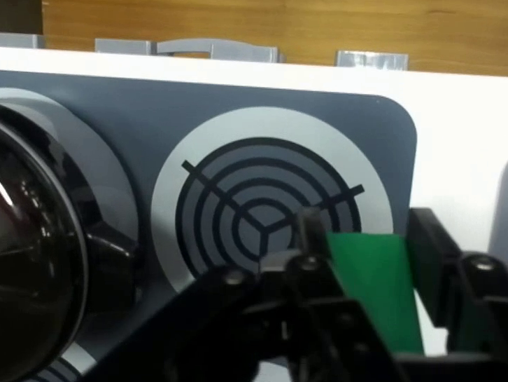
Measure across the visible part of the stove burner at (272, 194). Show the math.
Physical size ≈ 8.7 cm
Edge pixels: (175, 233), (336, 170)
Size in pixels = sqrt((336 - 175)^2 + (233 - 170)^2) = 173 px
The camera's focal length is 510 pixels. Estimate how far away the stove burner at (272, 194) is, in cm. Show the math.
Distance = focal length * physical size / size in pixels = 510 * 8.7 / 173 = 25.6 cm
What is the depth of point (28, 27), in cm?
102.4
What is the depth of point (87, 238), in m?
0.204
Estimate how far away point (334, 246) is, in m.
0.164
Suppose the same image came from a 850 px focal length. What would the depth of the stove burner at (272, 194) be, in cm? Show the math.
Distance = focal length * physical size / size in pixels = 850 * 8.7 / 173 = 42.7 cm
